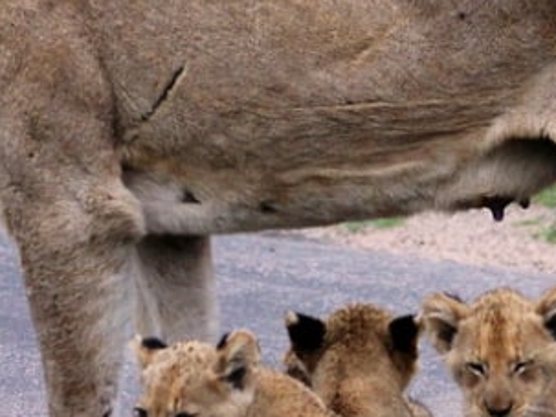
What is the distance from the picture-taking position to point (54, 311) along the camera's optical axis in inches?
462

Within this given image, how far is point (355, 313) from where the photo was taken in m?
12.4

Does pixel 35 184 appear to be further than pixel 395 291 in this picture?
No

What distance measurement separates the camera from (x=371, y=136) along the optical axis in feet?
37.9

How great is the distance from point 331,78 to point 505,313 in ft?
2.52

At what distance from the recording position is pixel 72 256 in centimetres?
1170

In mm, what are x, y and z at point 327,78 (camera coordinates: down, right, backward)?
(-300, 114, -11571)

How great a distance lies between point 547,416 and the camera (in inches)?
439

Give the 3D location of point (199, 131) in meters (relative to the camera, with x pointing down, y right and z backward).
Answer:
(-0.18, -0.18, -11.76)

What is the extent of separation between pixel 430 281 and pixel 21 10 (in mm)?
6788

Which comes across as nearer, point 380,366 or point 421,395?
point 380,366

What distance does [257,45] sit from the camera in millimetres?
11692

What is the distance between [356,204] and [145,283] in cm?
98

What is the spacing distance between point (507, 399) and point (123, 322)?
4.15 feet

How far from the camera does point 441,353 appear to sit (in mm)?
11417

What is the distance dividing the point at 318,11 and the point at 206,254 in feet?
3.84

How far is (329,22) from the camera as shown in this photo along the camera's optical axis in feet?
38.1

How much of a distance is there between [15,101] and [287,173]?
659 mm

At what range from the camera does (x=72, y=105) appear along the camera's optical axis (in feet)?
38.6

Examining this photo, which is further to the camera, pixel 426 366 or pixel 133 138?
pixel 426 366

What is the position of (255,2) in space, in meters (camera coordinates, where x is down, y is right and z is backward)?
(-0.48, -0.05, -11.74)
